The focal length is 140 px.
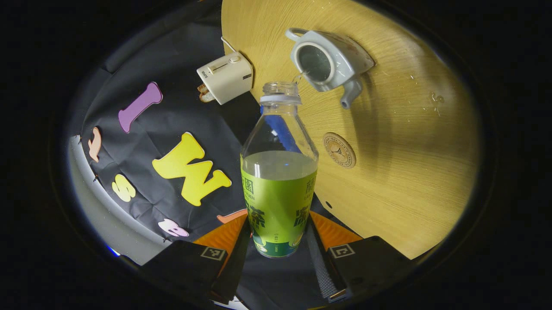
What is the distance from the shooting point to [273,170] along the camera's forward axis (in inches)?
3.27

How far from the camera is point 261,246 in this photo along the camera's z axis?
0.370 ft

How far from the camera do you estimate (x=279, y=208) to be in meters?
0.09

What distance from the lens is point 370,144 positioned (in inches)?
7.27

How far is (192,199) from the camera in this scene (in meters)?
0.57

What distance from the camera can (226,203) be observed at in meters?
0.61

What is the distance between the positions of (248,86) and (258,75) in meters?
0.08

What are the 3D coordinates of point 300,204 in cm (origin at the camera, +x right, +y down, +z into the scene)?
(1.8, 3.7, 9.3)

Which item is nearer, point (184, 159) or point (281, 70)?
point (281, 70)

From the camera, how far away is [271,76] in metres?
0.29

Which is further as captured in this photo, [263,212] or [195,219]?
[195,219]

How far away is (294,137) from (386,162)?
0.615ft

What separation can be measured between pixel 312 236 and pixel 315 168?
0.07m

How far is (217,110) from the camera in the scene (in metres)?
0.50

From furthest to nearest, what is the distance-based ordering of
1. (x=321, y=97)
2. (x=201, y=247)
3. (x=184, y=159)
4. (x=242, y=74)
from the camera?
1. (x=184, y=159)
2. (x=242, y=74)
3. (x=321, y=97)
4. (x=201, y=247)

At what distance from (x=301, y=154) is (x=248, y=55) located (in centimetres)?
42.4

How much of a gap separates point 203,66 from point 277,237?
0.44 metres

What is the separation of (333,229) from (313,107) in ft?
0.83

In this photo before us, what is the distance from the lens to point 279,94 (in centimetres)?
8.7

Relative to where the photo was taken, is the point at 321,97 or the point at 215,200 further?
the point at 215,200

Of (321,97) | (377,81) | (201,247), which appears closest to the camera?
(201,247)

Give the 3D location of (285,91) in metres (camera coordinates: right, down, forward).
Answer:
(0.007, -0.054, 0.087)

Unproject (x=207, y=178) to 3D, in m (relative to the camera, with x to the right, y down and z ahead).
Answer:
(-0.306, 0.102, 0.560)
